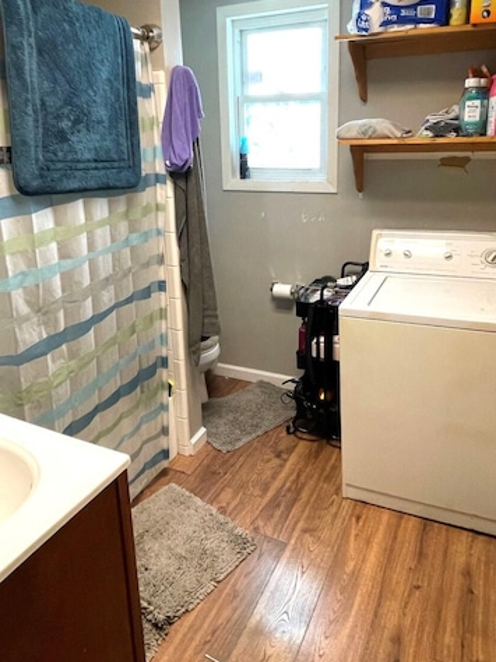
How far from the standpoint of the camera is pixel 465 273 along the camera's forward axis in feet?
6.88

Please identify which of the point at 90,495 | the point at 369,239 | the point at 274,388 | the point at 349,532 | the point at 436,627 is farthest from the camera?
the point at 274,388

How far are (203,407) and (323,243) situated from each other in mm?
1146

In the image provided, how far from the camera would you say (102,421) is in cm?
197

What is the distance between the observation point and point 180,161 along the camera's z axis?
6.38ft

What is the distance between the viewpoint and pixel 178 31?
74.0 inches

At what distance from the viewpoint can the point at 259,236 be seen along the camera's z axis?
2.76m

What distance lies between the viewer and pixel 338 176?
2.42 m

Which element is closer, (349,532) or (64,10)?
(64,10)

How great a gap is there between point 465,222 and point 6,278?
75.4 inches

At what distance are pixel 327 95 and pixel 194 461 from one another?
1.91 m

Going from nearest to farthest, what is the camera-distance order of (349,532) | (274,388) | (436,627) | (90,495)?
(90,495) < (436,627) < (349,532) < (274,388)

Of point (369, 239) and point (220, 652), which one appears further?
point (369, 239)

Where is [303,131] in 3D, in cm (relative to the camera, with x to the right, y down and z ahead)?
(31, -110, 253)

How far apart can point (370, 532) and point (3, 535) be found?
1472mm

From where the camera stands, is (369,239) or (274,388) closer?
(369,239)

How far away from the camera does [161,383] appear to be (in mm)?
2303

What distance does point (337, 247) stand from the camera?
2566 mm

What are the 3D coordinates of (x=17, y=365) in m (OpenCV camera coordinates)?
(-0.69, 0.09, 1.54)

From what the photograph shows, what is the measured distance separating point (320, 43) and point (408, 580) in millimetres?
2384

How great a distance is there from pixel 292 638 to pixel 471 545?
770 mm

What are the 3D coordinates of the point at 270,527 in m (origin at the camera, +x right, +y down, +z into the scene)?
(0.10, 0.75, 2.05)

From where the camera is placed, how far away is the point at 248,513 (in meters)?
2.12
